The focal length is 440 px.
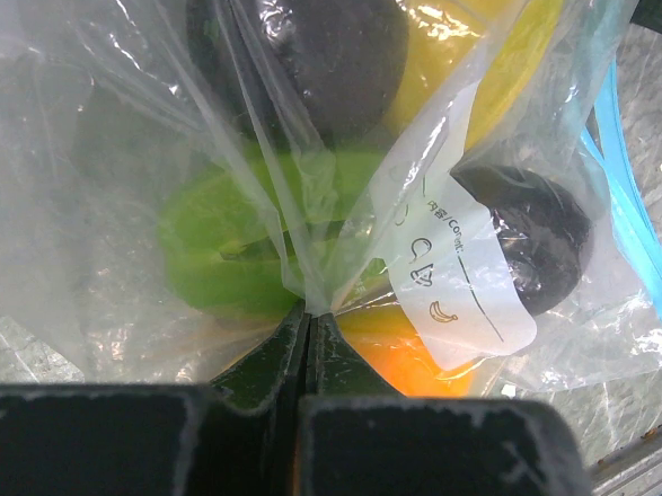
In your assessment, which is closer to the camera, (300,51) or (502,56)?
(300,51)

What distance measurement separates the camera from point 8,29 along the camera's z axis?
129 mm

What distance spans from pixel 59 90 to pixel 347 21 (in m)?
0.096

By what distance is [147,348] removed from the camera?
0.171 m

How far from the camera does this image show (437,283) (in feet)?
0.486

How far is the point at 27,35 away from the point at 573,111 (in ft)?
0.716

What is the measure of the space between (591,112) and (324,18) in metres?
0.143

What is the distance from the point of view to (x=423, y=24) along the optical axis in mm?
161

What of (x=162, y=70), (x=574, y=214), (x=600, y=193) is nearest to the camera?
(x=162, y=70)

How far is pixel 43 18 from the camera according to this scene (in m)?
0.131

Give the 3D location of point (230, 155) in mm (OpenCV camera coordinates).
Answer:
(-35, -32, 154)

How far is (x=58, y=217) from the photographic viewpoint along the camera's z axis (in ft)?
0.483

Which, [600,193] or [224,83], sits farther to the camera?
[600,193]

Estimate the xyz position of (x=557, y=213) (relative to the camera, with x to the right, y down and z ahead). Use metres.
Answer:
(0.082, -0.012, 0.160)

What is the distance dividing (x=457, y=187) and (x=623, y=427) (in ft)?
0.998

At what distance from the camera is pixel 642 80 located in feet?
0.763

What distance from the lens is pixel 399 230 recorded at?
0.485 feet

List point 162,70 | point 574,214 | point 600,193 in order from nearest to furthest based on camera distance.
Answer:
point 162,70 → point 574,214 → point 600,193

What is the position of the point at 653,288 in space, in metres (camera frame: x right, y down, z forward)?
(0.188, 0.023, 0.254)

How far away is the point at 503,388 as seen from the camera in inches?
10.14

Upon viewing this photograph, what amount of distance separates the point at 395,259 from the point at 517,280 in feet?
0.139

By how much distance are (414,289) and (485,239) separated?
28mm

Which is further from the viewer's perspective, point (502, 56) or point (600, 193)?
point (600, 193)
